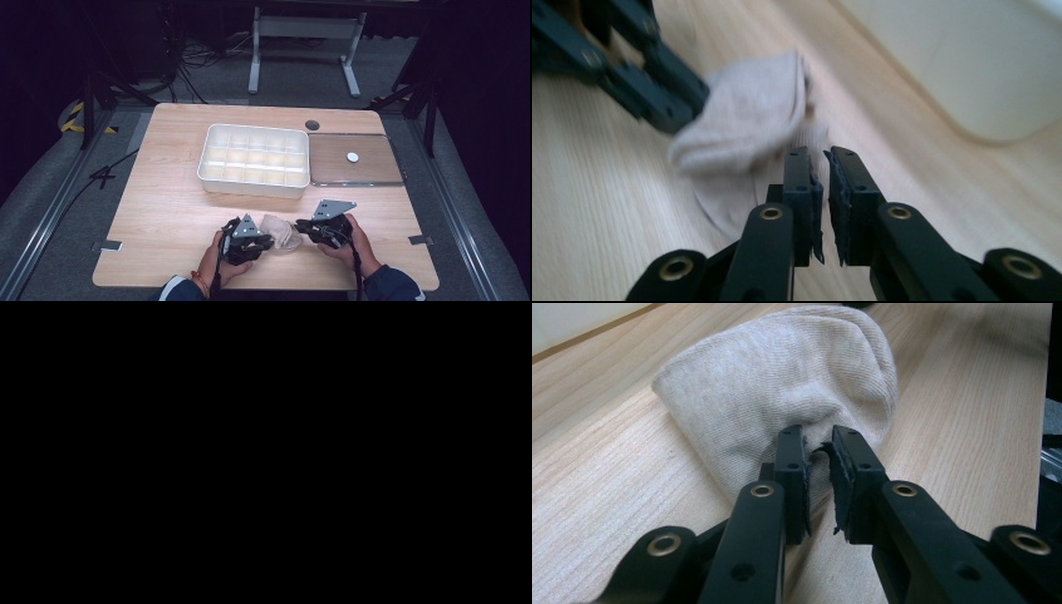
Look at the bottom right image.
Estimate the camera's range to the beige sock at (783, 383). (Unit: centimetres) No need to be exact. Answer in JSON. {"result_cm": 9}
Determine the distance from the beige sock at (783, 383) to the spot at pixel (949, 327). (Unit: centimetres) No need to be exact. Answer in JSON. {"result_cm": 18}
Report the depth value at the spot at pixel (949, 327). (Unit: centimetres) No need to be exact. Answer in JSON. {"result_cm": 20}
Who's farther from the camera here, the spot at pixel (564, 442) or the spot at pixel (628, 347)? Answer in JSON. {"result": "spot at pixel (628, 347)"}
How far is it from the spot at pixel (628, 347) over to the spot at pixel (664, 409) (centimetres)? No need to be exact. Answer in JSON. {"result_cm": 5}
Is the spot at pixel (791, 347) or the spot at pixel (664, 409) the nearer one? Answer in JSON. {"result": "spot at pixel (791, 347)"}
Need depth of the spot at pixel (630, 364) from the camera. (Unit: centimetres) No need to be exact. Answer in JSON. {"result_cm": 13}
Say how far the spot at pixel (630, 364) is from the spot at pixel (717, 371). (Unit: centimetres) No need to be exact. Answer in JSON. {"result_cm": 7}
